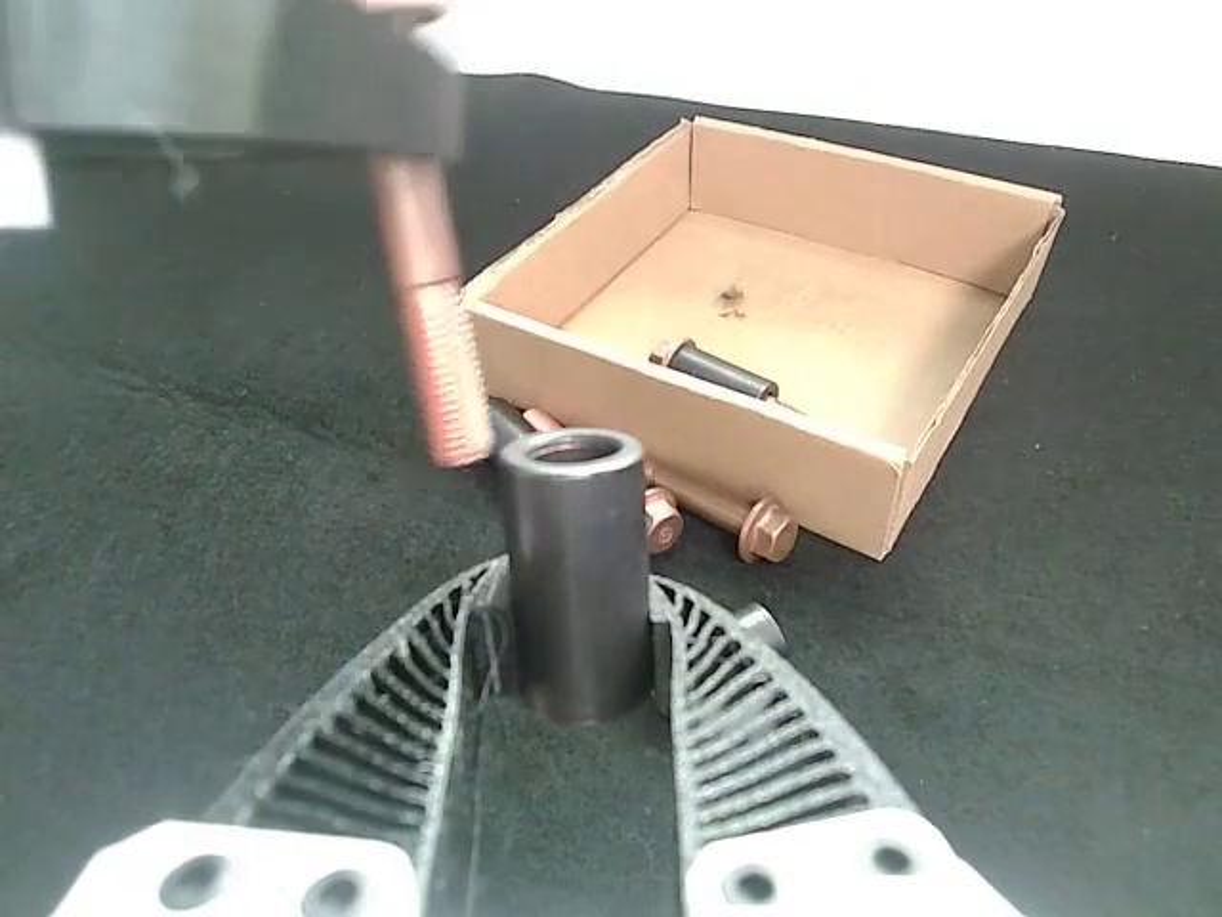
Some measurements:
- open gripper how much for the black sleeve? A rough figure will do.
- around 2cm
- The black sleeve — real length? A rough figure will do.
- around 4cm
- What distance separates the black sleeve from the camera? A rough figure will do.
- around 11cm
